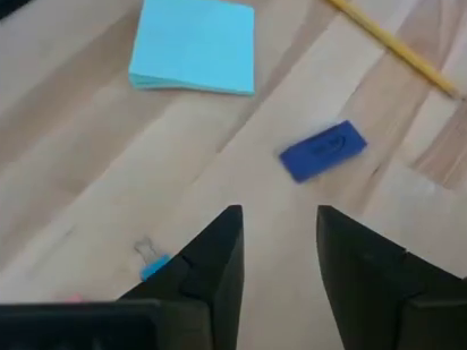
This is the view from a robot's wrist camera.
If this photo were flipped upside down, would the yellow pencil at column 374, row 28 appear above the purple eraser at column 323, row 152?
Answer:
No
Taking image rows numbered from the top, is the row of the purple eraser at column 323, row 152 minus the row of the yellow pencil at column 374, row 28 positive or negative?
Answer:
Positive
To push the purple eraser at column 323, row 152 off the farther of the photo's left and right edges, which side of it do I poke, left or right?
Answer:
Right
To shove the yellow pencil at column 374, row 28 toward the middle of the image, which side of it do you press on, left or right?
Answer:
Right
